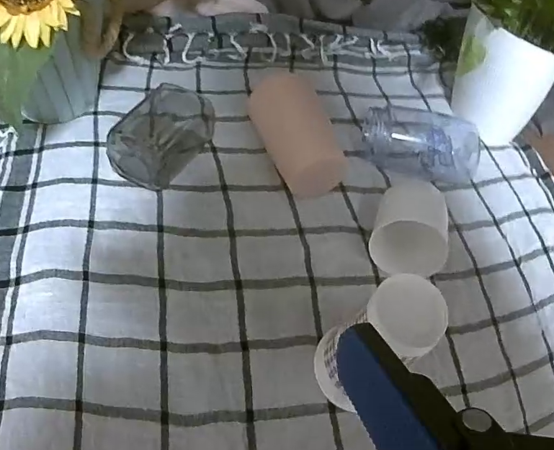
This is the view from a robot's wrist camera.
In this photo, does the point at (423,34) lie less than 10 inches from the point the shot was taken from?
No.
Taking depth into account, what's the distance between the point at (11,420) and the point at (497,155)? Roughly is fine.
Roughly 23 inches.
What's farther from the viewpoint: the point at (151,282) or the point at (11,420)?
The point at (151,282).
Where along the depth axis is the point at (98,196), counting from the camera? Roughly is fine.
Roughly 15 inches.
